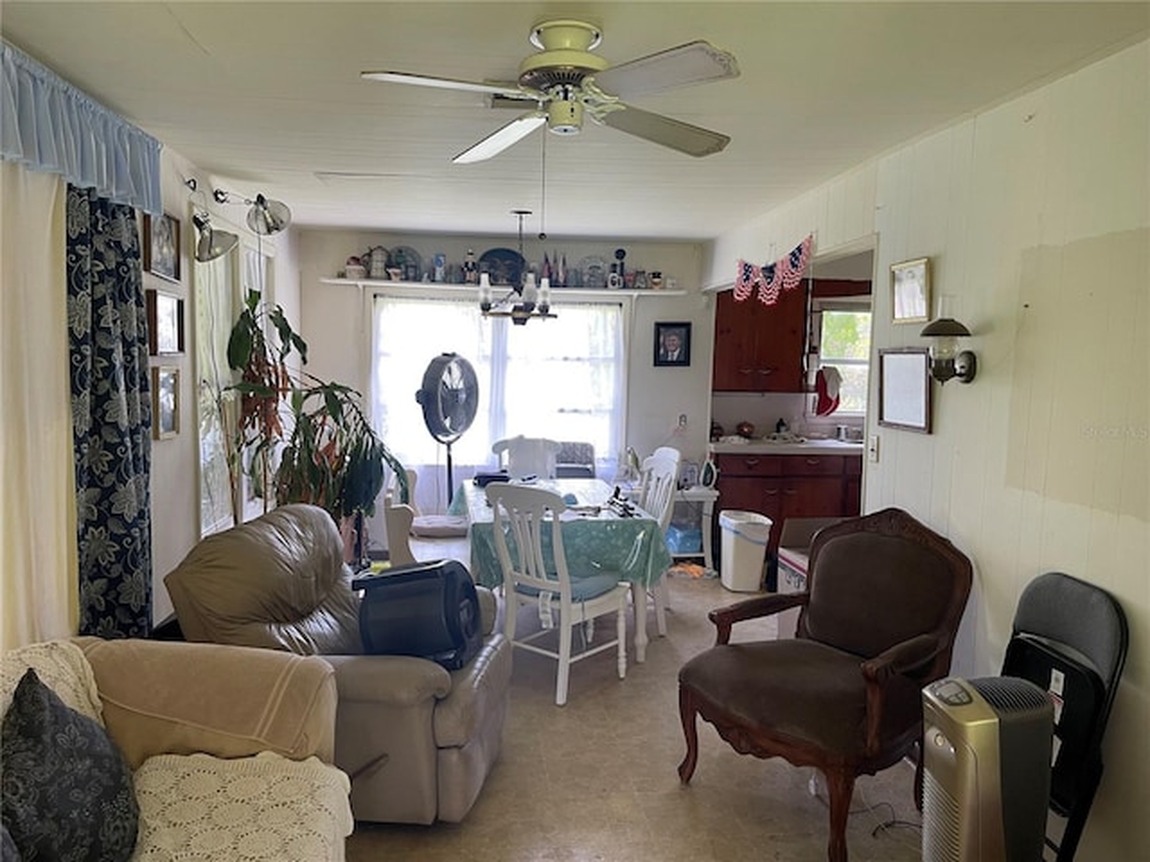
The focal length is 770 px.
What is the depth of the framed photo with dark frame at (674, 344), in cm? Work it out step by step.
Opposite edges: (672, 321), (672, 367)
True size ≈ 34.4 cm
Size in pixels = 367 - 321 = 46 px
Distance from the camera = focal length × true size / size in pixels = 770 × 34.4 / 46 = 575.8 cm
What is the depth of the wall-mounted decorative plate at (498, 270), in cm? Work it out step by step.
Opposite edges: (478, 266), (524, 266)
True size ≈ 33.5 cm
Size in pixels = 524 - 478 = 46 px
Distance from the camera = focal length × true size / size in pixels = 770 × 33.5 / 46 = 560.8 cm
